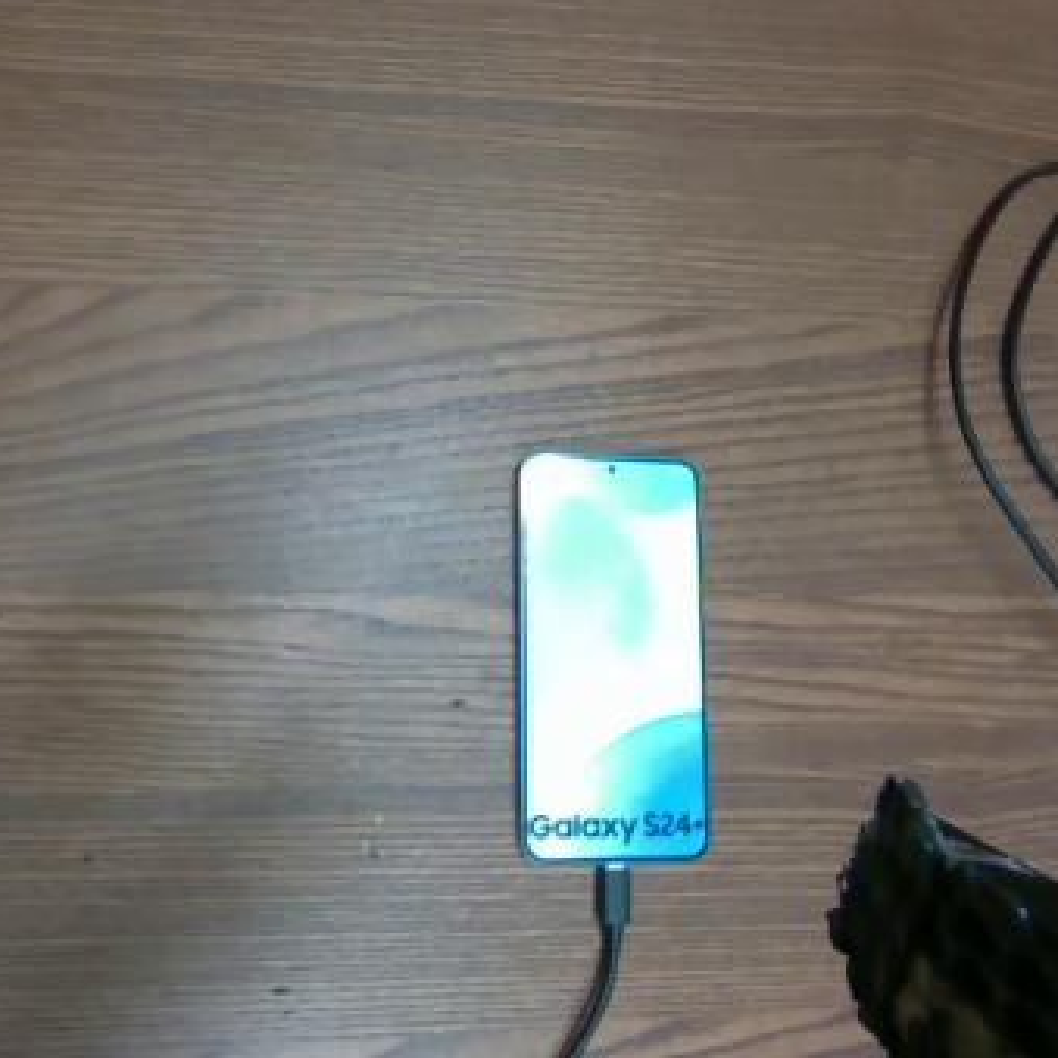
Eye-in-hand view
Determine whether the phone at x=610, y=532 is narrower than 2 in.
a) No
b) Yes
a)
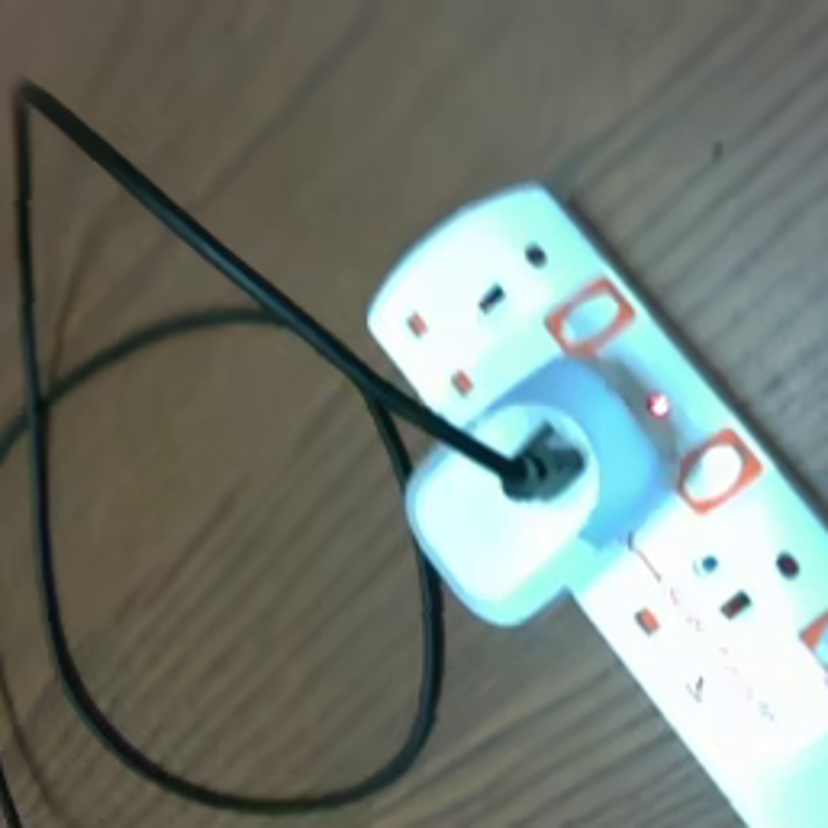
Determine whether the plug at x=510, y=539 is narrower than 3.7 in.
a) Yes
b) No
a)
